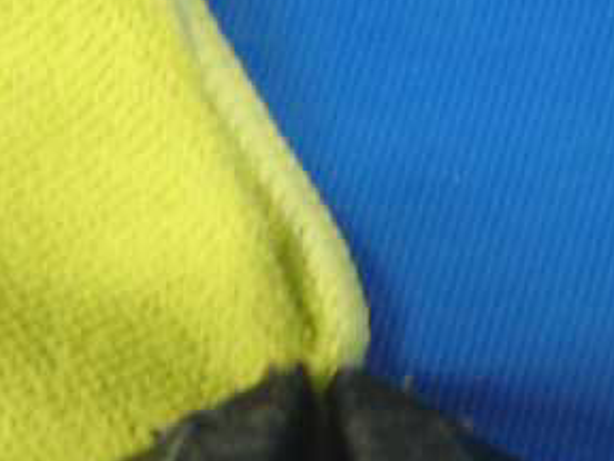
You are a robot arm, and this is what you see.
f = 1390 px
Prompt: is the spot at pixel (455, 77) closer than 32 centimeters to the camera
Reply YES or NO.
Response: YES

Prompt: More than 8.7 centimeters between the camera and the spot at pixel (265, 398)? Reply YES or NO.
Response: YES

Prompt: What distance separates the spot at pixel (175, 265) from the camera, in cm? Leave out the unit.
Response: 16.6

Prompt: Say how far the spot at pixel (427, 246) is from the spot at pixel (531, 116). In cm, please. Leave out the unit.
Response: 2.4

